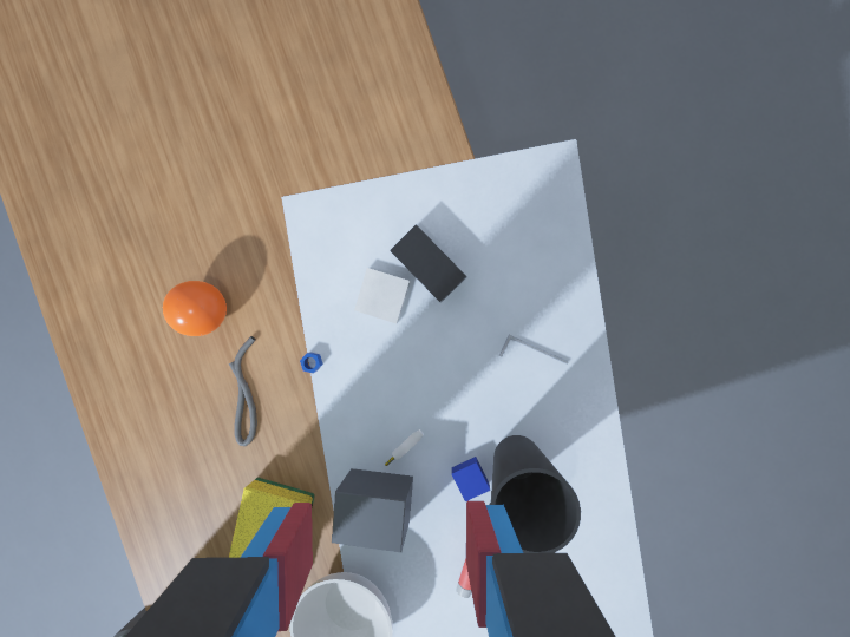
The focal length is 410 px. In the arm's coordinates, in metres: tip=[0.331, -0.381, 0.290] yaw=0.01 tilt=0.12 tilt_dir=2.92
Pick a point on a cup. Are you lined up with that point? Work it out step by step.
Cup: pixel (534, 497)
Where the gripper would land: (439, 385)
Offset right in the image ≈ 0.090 m
Offset up in the image ≈ -0.094 m
Image right, in the arm's axes = (cos(yaw), sin(yaw)) = (cos(0.01), sin(0.01)) = (1.000, 0.010)
Image up, in the arm's axes = (-sin(yaw), cos(yaw)) = (-0.010, 1.000)
Move = offset right × image right + offset up × image up = 0.090 × (1.000, 0.010) + (-0.094) × (-0.010, 1.000) = (0.091, -0.093) m
Target = tip + move = (0.331, -0.381) + (0.091, -0.093) = (0.422, -0.474) m
Distance to move = √(0.091² + (-0.093)²) = 0.130 m
Lined up (within 0.02 m)? 0.130 ≥ 0.02, so no
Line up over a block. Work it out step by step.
Block: pixel (470, 479)
Where the gripper would land: (439, 385)
Offset right in the image ≈ 0.032 m
Offset up in the image ≈ -0.089 m
Image right, in the arm's axes = (cos(yaw), sin(yaw)) = (cos(0.01), sin(0.01)) = (1.000, 0.010)
Image up, in the arm's axes = (-sin(yaw), cos(yaw)) = (-0.010, 1.000)
Move = offset right × image right + offset up × image up = 0.032 × (1.000, 0.010) + (-0.089) × (-0.010, 1.000) = (0.033, -0.089) m
Target = tip + move = (0.331, -0.381) + (0.033, -0.089) = (0.364, -0.470) m
Distance to move = √(0.033² + (-0.089)²) = 0.095 m
Already lined up (within 0.02 m)? 0.095 ≥ 0.02, so no
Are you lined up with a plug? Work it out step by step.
Plug: pixel (405, 446)
Where the gripper would land: (439, 385)
Offset right in the image ≈ -0.034 m
Offset up in the image ≈ -0.062 m
Image right, in the arm's axes = (cos(yaw), sin(yaw)) = (cos(0.01), sin(0.01)) = (1.000, 0.010)
Image up, in the arm's axes = (-sin(yaw), cos(yaw)) = (-0.010, 1.000)
Move = offset right × image right + offset up × image up = -0.034 × (1.000, 0.010) + (-0.062) × (-0.010, 1.000) = (-0.033, -0.062) m
Target = tip + move = (0.331, -0.381) + (-0.033, -0.062) = (0.298, -0.443) m
Distance to move = √((-0.033)² + (-0.062)²) = 0.070 m
Lined up (within 0.02 m)? 0.070 ≥ 0.02, so no
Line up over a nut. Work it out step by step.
Nut: pixel (307, 367)
Where the gripper would land: (439, 385)
Offset right in the image ≈ -0.138 m
Offset up in the image ≈ 0.018 m
Image right, in the arm's axes = (cos(yaw), sin(yaw)) = (cos(0.01), sin(0.01)) = (1.000, 0.010)
Image up, in the arm's axes = (-sin(yaw), cos(yaw)) = (-0.010, 1.000)
Move = offset right × image right + offset up × image up = -0.138 × (1.000, 0.010) + 0.018 × (-0.010, 1.000) = (-0.138, 0.017) m
Target = tip + move = (0.331, -0.381) + (-0.138, 0.017) = (0.193, -0.364) m
Distance to move = √((-0.138)² + 0.017²) = 0.139 m
Already lined up (within 0.02 m)? 0.139 ≥ 0.02, so no
